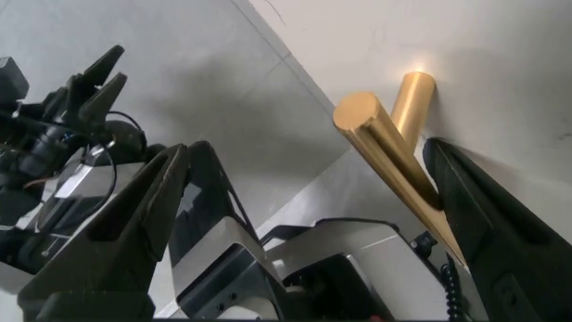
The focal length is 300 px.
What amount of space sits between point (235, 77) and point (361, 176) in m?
0.486

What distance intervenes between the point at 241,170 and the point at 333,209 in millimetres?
304

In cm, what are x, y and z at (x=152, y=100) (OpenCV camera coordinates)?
(-27.4, -12.4, 62.0)

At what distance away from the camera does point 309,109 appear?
2.455 ft

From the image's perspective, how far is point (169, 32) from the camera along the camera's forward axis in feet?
1.765

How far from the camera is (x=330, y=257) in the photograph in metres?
0.589

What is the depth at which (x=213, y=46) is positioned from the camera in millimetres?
578

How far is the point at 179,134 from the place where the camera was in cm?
69.0

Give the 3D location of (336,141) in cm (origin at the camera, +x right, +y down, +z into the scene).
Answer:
(14.3, -5.5, 86.3)

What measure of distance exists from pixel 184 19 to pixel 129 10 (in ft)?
0.291

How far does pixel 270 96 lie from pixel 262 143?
144 mm

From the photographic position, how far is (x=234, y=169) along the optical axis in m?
0.830

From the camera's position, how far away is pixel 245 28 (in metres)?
0.573

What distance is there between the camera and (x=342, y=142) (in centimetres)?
88.6

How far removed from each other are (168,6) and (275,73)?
243 mm

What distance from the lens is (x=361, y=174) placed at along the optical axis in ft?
3.005

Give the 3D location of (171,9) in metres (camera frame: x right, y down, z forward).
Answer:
(-0.196, -0.259, 0.514)

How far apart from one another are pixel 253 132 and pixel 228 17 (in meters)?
0.282
